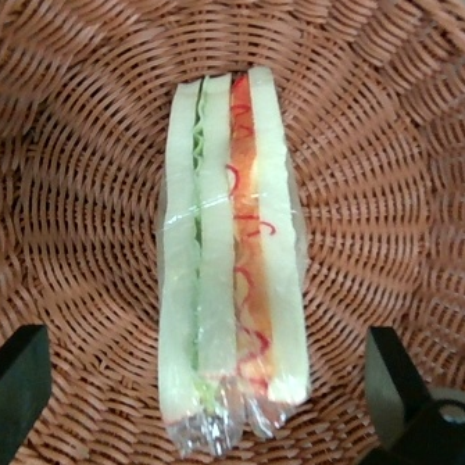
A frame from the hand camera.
Tell me whether the jaws would still fall short of the round brown wicker basket near (x=429, y=99) once pushed 200 mm along their axis.
[A] No
[B] Yes
=> [A]
Tell me whether the jaws would still fall short of the sandwich near (x=228, y=265) once pushed 10 mm along their axis.
[A] No
[B] Yes
=> [B]
What is the two-direction offset between the gripper axis and the round brown wicker basket near (x=429, y=99)?
[A] left 99 mm, down 65 mm
[B] right 99 mm, up 65 mm
[C] left 99 mm, up 65 mm
[D] right 99 mm, down 65 mm
=> [B]
Looking at the wrist camera feed, what's the up/down separation between the sandwich near (x=228, y=265) and the gripper's pointing line (mm)? A rough figure will do.
=> Up 10 mm.
teleop check: sideways distance from claw to the sandwich near (x=228, y=265) (mm)? A rough figure will do.
=> Right 4 mm.
